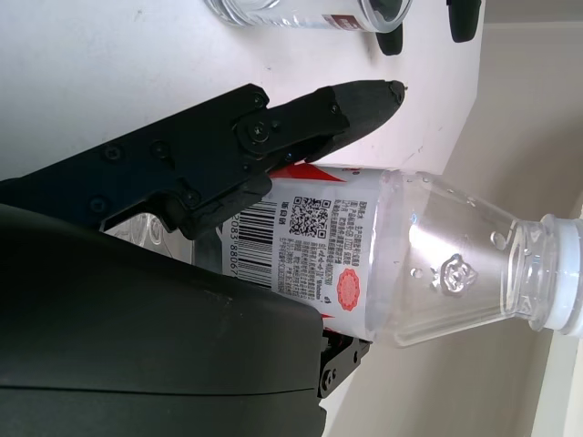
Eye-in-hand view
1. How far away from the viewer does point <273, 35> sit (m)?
approximately 0.198m
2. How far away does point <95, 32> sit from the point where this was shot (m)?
approximately 0.123m
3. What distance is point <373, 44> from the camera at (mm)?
approximately 303mm
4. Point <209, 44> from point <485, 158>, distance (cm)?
approximately 77.4cm
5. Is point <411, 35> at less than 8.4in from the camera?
no
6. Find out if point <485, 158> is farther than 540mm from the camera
yes
